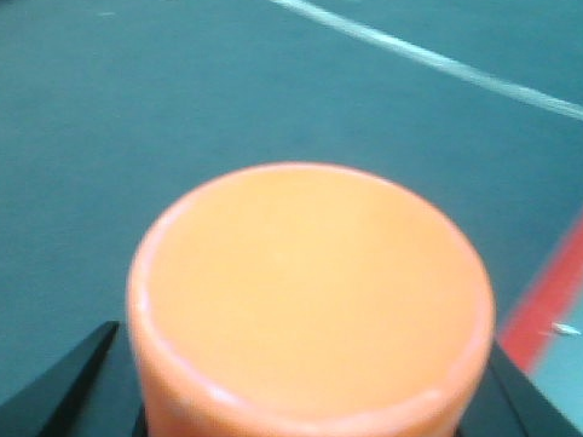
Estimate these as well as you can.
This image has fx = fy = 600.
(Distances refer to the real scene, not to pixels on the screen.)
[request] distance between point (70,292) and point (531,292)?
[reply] 39.8 cm
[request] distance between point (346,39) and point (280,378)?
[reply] 82.1 cm
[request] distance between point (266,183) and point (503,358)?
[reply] 4.9 cm
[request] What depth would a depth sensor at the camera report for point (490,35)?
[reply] 84.6 cm
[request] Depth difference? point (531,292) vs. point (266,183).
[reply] 42.5 cm
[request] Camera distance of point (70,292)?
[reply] 52.0 cm
